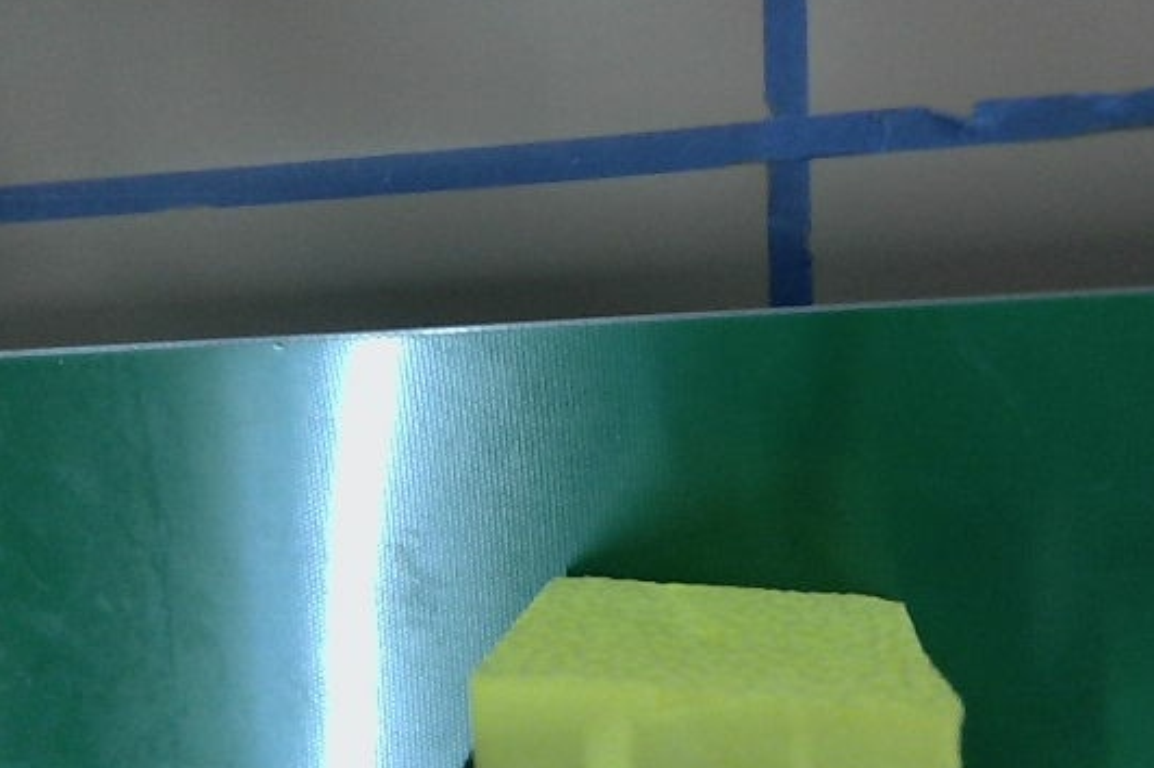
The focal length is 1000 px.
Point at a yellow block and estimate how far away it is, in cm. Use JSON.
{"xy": [703, 756], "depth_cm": 12.6}
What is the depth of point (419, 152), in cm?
25.7
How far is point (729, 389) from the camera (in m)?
0.18
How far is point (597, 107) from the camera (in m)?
0.25
